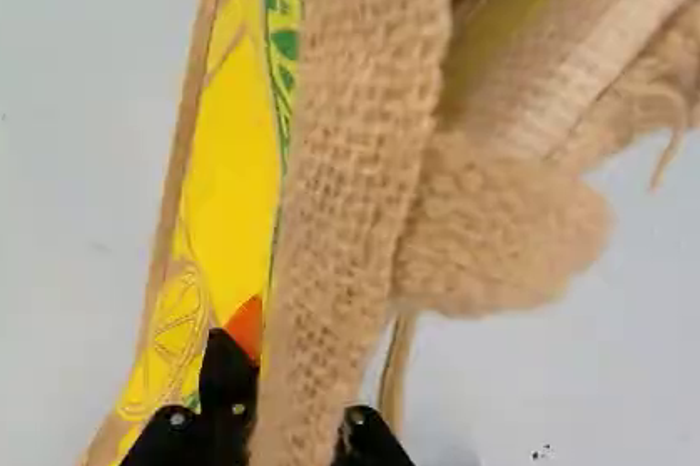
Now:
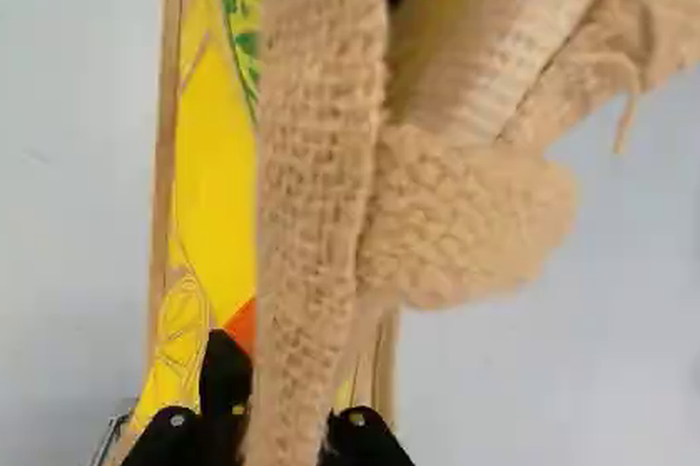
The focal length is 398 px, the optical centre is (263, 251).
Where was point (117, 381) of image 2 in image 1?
out of view
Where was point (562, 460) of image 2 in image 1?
out of view
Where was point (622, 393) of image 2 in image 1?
out of view
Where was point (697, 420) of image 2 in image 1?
out of view
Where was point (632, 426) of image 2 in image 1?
out of view
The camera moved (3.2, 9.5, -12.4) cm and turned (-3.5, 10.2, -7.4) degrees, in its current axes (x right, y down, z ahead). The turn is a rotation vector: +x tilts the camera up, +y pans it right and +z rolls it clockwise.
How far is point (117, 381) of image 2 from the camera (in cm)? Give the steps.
In image 1: out of view, so can't triangulate
Estimated depth ≈ 93.3 cm
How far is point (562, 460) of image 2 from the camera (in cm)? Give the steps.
In image 1: out of view, so can't triangulate
Estimated depth ≈ 107.9 cm
